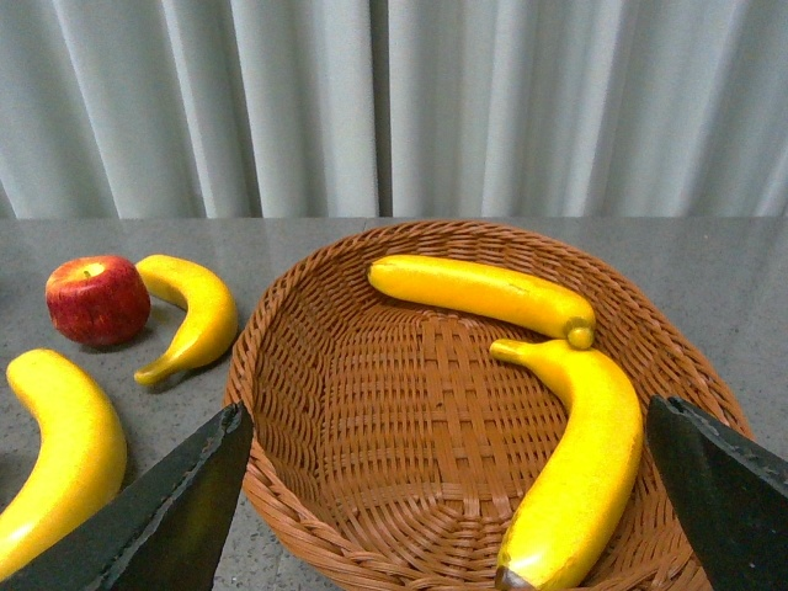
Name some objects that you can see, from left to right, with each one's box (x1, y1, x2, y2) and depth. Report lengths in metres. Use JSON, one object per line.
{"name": "white curtain", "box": [0, 0, 788, 218], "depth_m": 0.593}
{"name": "yellow banana", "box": [0, 348, 127, 580], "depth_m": 0.236}
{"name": "red apple", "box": [46, 255, 150, 347], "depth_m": 0.363}
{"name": "yellow banana", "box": [134, 254, 239, 385], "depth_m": 0.362}
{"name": "brown wicker basket", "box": [225, 220, 751, 591], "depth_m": 0.282}
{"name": "yellow banana", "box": [367, 255, 596, 348], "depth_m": 0.339}
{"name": "yellow banana", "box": [490, 340, 644, 591], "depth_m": 0.200}

